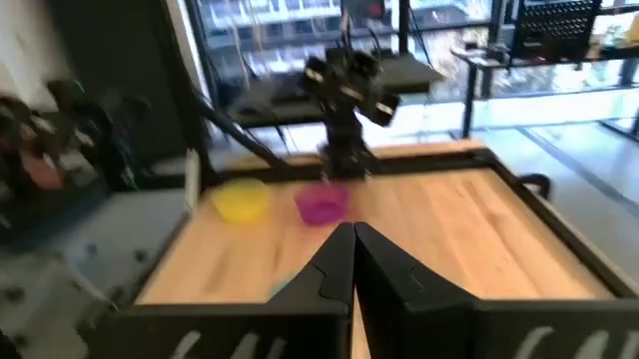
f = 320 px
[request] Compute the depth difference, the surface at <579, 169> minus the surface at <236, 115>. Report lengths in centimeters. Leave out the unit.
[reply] 135.8
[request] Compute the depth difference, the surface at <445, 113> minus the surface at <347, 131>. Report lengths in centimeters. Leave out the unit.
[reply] 259.8
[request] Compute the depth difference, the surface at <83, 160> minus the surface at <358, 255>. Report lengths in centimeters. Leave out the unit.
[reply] 69.3
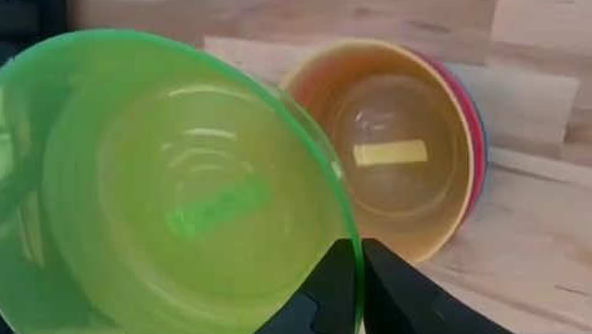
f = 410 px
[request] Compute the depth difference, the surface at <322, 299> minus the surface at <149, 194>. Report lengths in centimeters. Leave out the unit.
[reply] -7.0
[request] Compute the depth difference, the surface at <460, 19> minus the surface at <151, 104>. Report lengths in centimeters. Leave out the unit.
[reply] 10.3
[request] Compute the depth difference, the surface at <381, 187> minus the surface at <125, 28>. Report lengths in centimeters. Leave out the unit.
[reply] -17.6
